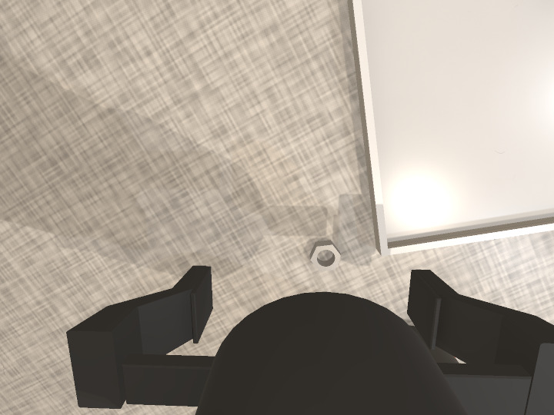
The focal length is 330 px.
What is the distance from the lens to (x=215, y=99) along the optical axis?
18.4 cm

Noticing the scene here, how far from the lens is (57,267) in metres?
0.213

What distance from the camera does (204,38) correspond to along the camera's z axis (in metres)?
0.176

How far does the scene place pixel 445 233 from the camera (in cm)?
19.5

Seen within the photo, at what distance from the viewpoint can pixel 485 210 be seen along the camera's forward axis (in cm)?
19.1

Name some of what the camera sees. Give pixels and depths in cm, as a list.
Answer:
- nut (325, 263): 20.1 cm

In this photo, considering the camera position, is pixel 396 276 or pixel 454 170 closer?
pixel 454 170

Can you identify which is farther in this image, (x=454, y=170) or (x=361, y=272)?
(x=361, y=272)

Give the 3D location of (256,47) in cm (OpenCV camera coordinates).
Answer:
(-1.1, -8.6, 17.7)

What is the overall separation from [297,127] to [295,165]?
0.070 ft

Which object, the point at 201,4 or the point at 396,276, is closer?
the point at 201,4

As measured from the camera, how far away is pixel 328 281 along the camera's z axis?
20.9 centimetres

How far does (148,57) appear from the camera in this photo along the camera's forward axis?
0.180m

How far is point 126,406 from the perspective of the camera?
239mm

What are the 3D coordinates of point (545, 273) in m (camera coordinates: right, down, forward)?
(0.164, 0.040, 0.203)

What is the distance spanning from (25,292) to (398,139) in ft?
0.831

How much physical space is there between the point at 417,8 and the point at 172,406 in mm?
292

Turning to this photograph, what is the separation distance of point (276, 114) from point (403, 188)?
8.4cm
